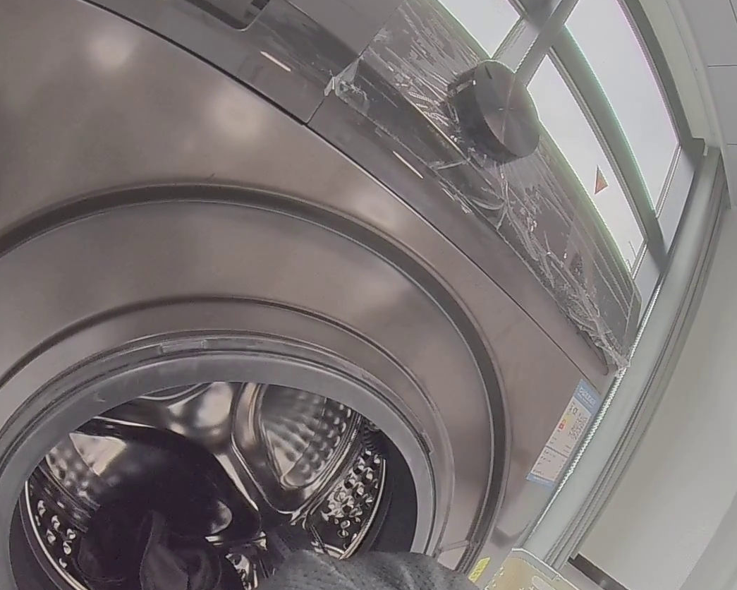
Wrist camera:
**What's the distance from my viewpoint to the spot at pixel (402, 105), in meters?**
about 0.177m

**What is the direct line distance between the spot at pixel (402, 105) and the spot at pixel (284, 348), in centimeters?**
about 13.4cm

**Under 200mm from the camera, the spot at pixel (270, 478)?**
no

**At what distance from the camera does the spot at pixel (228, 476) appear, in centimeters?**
about 46.1cm

